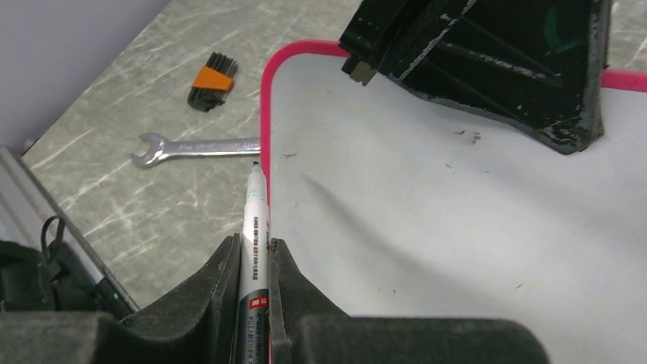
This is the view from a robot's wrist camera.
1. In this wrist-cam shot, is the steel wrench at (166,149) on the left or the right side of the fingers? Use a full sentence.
Horizontally, the steel wrench at (166,149) is offset from the gripper to the left.
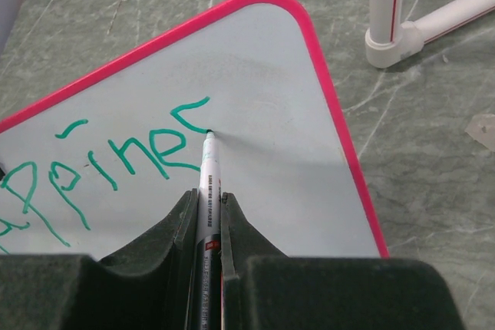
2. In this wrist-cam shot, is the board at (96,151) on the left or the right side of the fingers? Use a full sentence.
Horizontally, the board at (96,151) is offset from the gripper to the left.
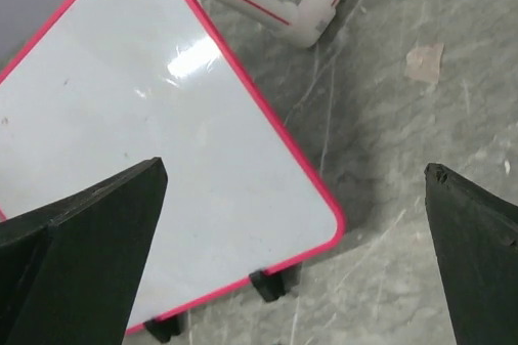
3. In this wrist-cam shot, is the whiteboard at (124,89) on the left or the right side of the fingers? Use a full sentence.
Horizontally, the whiteboard at (124,89) is offset from the gripper to the left.
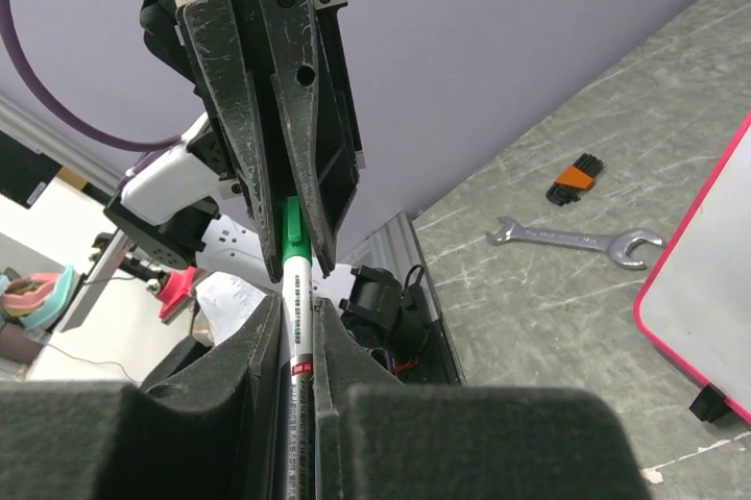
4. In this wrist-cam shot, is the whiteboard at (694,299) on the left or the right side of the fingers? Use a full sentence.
Horizontally, the whiteboard at (694,299) is offset from the gripper to the right.
